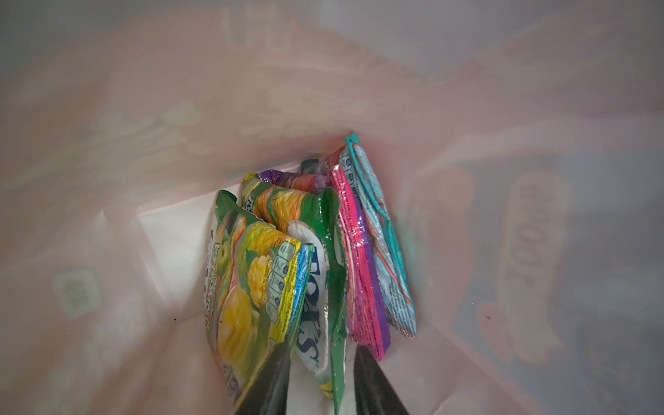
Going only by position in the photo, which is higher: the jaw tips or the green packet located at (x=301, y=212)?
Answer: The green packet located at (x=301, y=212) is higher in the photo.
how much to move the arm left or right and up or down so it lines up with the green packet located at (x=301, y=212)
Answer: 13 millimeters left and 29 millimeters up.
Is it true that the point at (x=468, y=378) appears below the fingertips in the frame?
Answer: Yes.
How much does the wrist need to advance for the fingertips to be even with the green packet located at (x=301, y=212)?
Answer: It's 61 millimeters.
